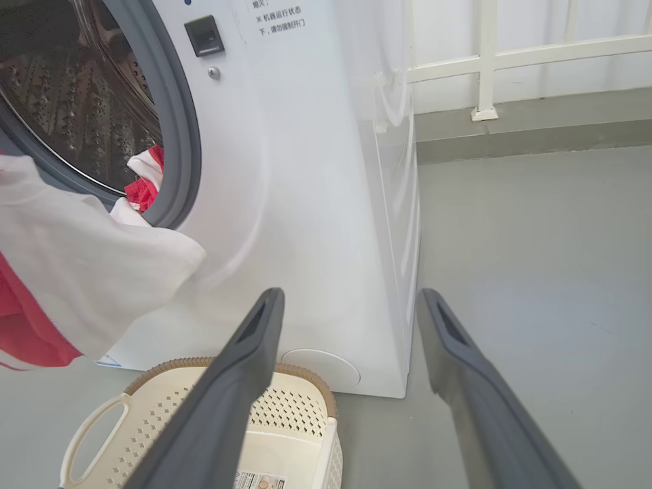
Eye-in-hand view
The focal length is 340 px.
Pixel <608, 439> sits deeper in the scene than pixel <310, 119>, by fourteen centimetres.
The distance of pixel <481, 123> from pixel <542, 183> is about twenty-four centimetres.
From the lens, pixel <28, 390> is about sixty-four centimetres away.
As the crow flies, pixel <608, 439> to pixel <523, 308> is twenty centimetres.
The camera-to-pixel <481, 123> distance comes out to eighty-eight centimetres.
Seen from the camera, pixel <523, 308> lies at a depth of fifty-one centimetres.
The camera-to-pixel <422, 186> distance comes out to eighty-seven centimetres.
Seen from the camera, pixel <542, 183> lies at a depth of seventy-six centimetres.
